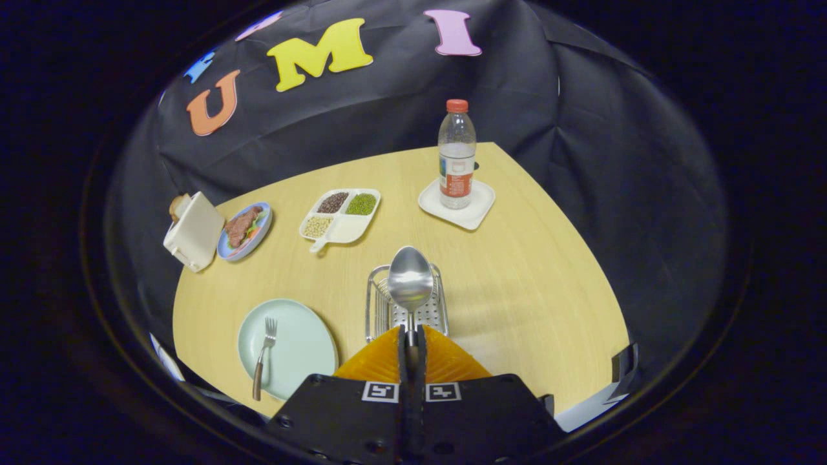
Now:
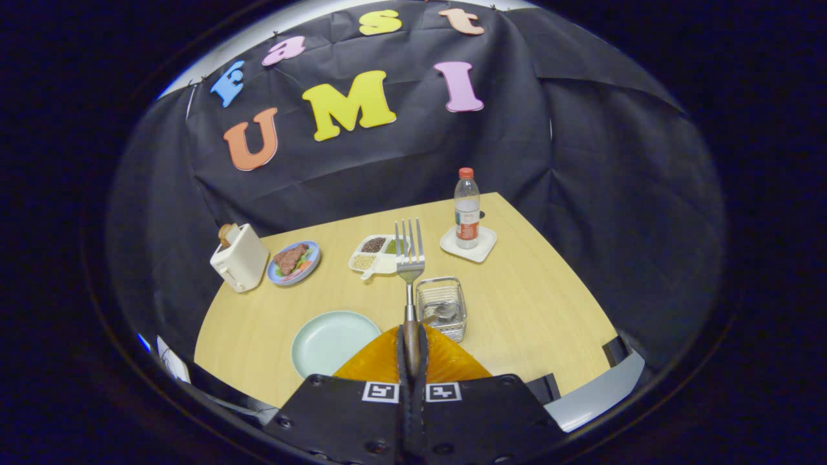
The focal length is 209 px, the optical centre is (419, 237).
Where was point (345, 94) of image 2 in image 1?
[314, 43]
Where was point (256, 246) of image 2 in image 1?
[207, 217]
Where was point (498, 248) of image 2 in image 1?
[496, 211]
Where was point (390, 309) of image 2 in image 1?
[345, 292]
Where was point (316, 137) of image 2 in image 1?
[279, 88]
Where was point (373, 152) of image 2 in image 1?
[343, 96]
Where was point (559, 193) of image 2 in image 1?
[562, 154]
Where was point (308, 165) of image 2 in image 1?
[269, 118]
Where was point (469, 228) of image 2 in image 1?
[458, 181]
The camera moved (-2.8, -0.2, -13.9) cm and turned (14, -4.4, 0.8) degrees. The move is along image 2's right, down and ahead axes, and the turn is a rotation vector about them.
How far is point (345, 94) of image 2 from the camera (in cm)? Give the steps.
Same point in image 1: (314, 43)
Lens distortion: too large to triangulate
Estimated depth ≈ 59.4 cm
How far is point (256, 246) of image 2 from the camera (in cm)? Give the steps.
Same point in image 1: (207, 217)
Lens distortion: too large to triangulate
Estimated depth ≈ 54.5 cm
